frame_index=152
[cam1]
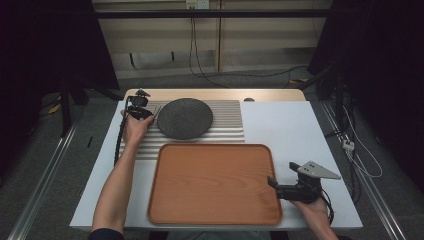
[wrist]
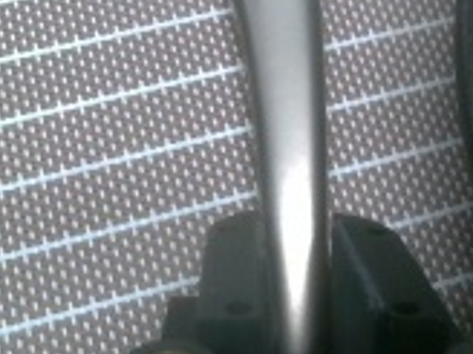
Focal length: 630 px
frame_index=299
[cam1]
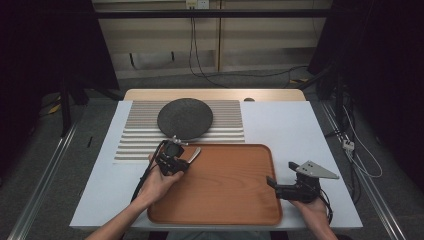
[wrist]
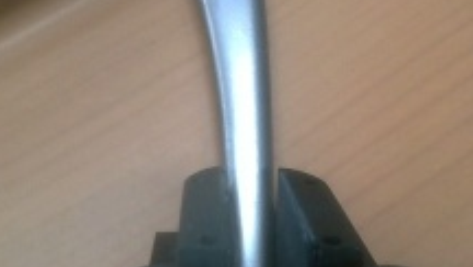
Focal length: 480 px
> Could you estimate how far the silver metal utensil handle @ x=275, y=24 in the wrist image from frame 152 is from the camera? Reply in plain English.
As far as I can tell, the silver metal utensil handle @ x=275, y=24 in the wrist image from frame 152 is 10.3 cm from the camera.
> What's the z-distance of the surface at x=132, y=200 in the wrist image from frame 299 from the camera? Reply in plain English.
The surface at x=132, y=200 in the wrist image from frame 299 appears at a camera distance of 11.3 cm.
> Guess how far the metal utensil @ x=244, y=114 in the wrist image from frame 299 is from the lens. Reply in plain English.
The range from the camera to the metal utensil @ x=244, y=114 in the wrist image from frame 299 is 10.0 cm.
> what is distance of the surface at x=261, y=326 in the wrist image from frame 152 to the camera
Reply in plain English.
The surface at x=261, y=326 in the wrist image from frame 152 has a depth from the camera of 7.4 cm.
